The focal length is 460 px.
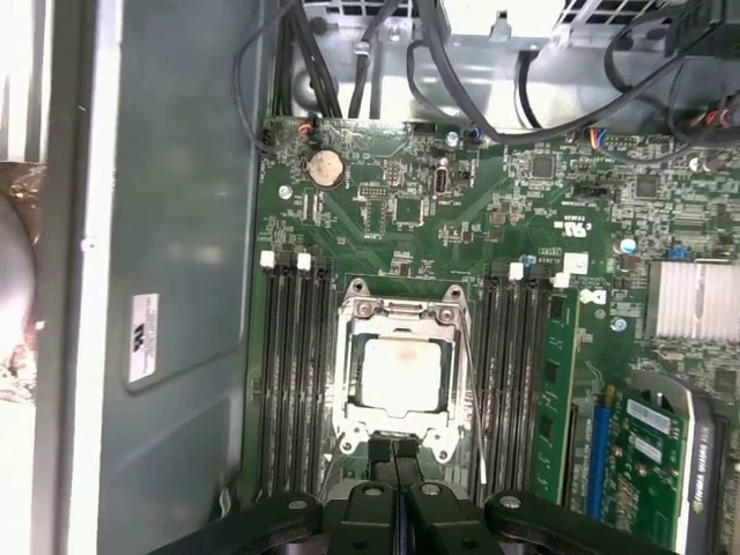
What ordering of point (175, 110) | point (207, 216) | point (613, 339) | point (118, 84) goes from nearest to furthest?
1. point (118, 84)
2. point (175, 110)
3. point (207, 216)
4. point (613, 339)

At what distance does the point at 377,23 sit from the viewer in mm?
264

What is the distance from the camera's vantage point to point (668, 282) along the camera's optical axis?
0.246m

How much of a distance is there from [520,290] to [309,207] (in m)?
0.129

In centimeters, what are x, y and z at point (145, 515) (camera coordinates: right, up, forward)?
(-8.5, -8.9, 17.4)

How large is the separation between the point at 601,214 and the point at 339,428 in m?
0.193

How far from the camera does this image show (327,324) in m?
0.266

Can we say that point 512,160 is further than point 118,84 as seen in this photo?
Yes

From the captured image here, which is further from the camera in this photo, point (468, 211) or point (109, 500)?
point (468, 211)

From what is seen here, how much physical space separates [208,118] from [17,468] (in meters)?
0.280

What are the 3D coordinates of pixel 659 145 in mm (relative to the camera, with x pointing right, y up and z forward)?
(164, 77, 254)

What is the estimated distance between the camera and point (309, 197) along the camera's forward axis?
10.52 inches

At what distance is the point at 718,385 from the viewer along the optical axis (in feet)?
0.834

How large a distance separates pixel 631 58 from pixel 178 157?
26.1 cm

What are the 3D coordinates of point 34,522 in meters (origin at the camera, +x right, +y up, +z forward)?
(-0.090, -0.065, 0.123)

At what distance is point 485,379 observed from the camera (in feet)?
0.854

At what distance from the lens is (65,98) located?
12.0 centimetres

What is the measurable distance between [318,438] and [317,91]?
8.11 inches

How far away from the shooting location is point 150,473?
17.5 cm

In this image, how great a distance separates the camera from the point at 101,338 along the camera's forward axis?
4.83 inches

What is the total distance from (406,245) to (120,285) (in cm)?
15.7

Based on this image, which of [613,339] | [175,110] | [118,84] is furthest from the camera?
[613,339]

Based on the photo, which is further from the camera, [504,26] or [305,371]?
[305,371]
